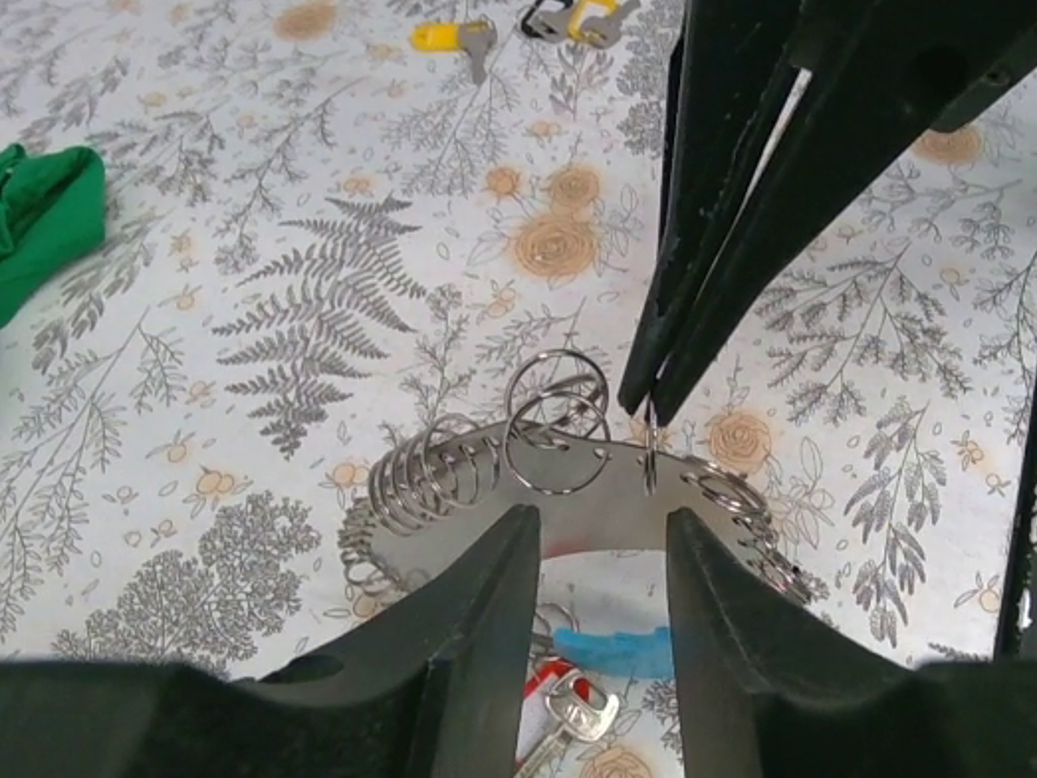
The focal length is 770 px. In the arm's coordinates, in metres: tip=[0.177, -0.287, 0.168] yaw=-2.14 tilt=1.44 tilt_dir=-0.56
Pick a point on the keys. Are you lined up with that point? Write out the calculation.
Keys: at (558, 703)
Going straight down, the gripper lands at: (625, 704)
Gap right in the picture ~ -0.024 m
Gap up in the picture ~ 0.001 m
Picture right, in the arm's axes = (cos(yaw), sin(yaw)) = (cos(-2.14), sin(-2.14)) = (-0.539, -0.842)
Picture up, in the arm's axes = (-sin(yaw), cos(yaw)) = (0.842, -0.539)
Move = gap right * picture right + gap up * picture up = -0.024 * (-0.539, -0.842) + 0.001 * (0.842, -0.539) = (0.014, 0.020) m
Goal = tip + move = (0.177, -0.287) + (0.014, 0.020) = (0.191, -0.267) m
Length of the move = sqrt(0.014**2 + 0.020**2) = 0.024 m
Lined up (within 0.02 m)? 0.024 >= 0.02, so no
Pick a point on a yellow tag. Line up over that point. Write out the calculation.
Yellow tag: at (449, 34)
Going straight down, the gripper lands at: (625, 704)
Gap right in the picture ~ -0.108 m
Gap up in the picture ~ 0.399 m
Picture right, in the arm's axes = (cos(yaw), sin(yaw)) = (cos(-2.14), sin(-2.14)) = (-0.539, -0.842)
Picture up, in the arm's axes = (-sin(yaw), cos(yaw)) = (0.842, -0.539)
Move = gap right * picture right + gap up * picture up = -0.108 * (-0.539, -0.842) + 0.399 * (0.842, -0.539) = (0.394, -0.124) m
Goal = tip + move = (0.177, -0.287) + (0.394, -0.124) = (0.571, -0.411) m
Length of the move = sqrt(0.394**2 + (-0.124)**2) = 0.413 m
Lined up to begin with (within 0.02 m)? 0.413 >= 0.02, so no
